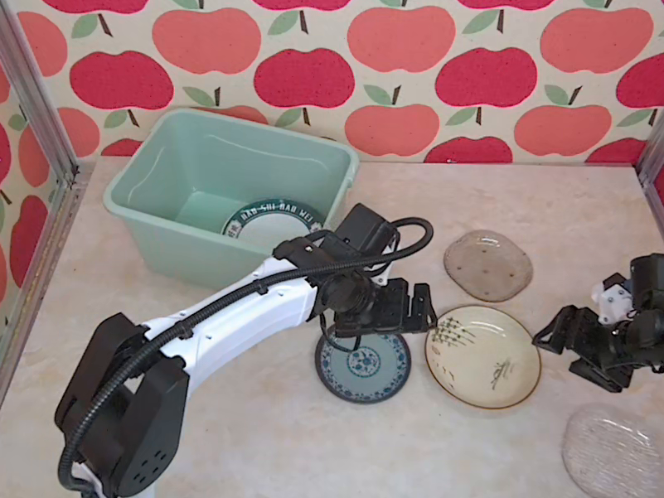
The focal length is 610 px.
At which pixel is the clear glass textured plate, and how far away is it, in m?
(616, 456), 0.869 m
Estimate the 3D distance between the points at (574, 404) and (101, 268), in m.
0.812
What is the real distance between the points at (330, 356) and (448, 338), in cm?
19.3
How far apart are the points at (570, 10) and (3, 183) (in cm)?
101.2
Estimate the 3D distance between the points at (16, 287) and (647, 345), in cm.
100.3
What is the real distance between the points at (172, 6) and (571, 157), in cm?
83.7
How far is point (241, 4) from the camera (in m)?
1.014
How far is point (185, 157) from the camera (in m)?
1.079
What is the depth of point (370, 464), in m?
0.860
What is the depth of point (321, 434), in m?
0.891
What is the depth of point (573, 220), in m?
1.153
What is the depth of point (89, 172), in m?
1.235
